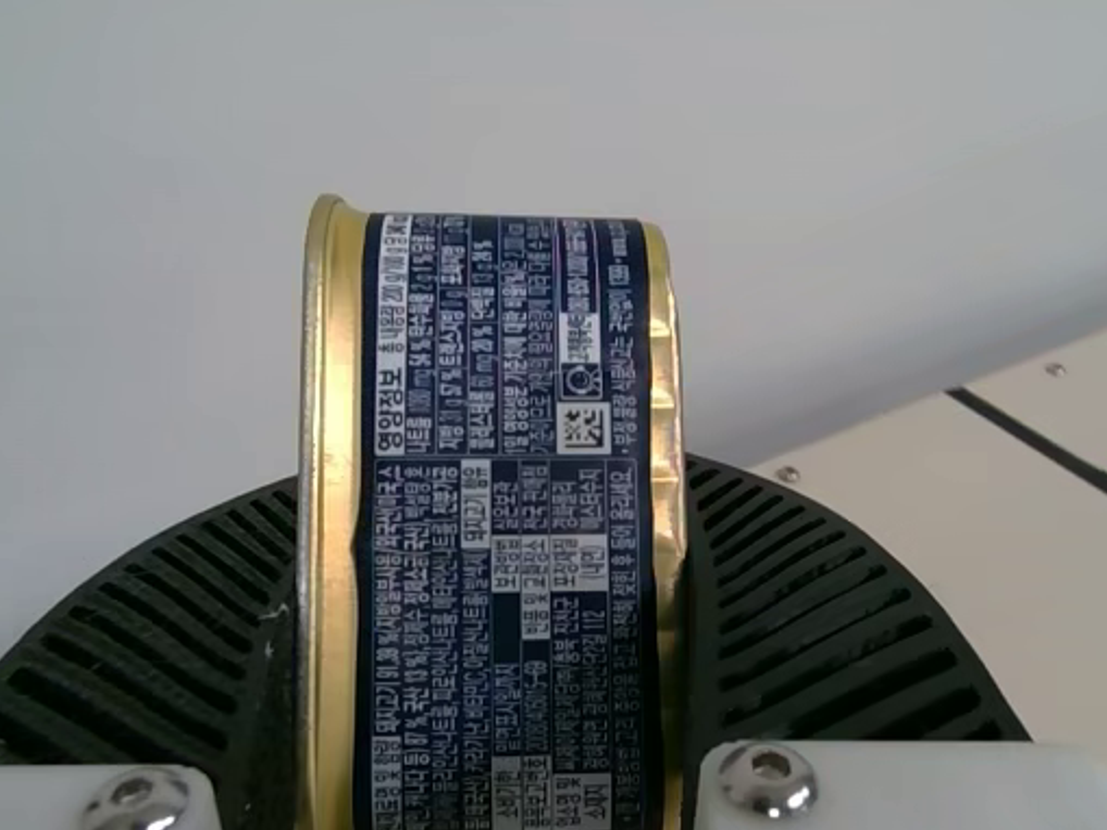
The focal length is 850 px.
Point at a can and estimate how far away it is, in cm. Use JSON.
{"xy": [507, 531], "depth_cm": 10.3}
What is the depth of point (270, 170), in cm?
37.2
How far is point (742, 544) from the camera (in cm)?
10.9
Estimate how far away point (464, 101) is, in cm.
39.1
